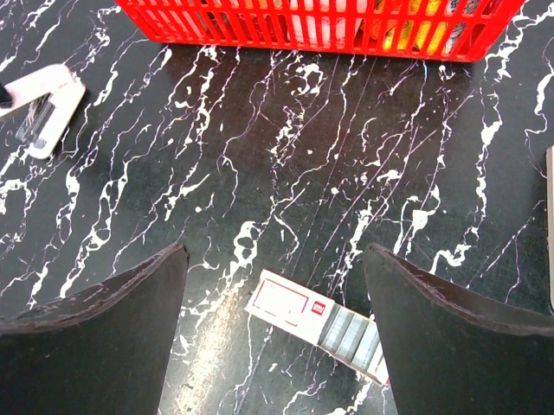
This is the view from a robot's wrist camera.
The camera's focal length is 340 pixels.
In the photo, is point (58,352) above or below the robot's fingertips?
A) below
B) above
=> A
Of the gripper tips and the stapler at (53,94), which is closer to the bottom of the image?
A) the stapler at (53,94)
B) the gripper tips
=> B
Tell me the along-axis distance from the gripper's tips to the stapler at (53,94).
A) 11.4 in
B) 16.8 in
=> A
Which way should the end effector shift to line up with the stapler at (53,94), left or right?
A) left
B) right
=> A
